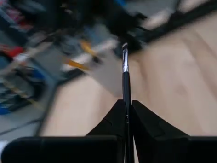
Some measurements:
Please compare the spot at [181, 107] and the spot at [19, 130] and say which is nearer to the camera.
The spot at [181, 107] is closest.
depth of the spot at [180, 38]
About 0.439 meters from the camera.
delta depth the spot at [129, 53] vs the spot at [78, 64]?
The spot at [129, 53] is farther by 0.193 meters.
